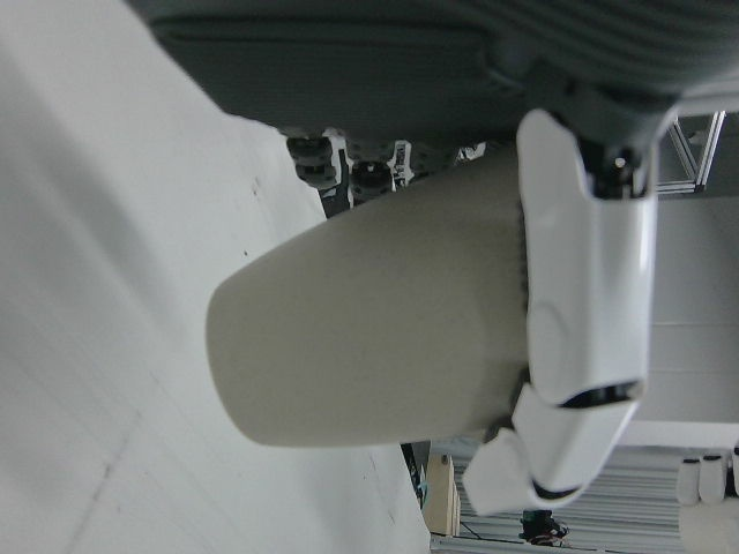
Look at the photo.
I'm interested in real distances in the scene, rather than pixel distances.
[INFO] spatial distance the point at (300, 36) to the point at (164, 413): 13.2 inches
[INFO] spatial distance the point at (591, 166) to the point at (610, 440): 1.8 inches
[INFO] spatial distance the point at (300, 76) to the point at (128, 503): 12.7 inches
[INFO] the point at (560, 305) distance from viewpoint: 3.2 inches
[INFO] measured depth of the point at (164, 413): 14.1 inches
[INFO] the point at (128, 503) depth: 12.7 inches
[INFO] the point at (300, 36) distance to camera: 2.9 inches
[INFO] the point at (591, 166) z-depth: 2.8 inches
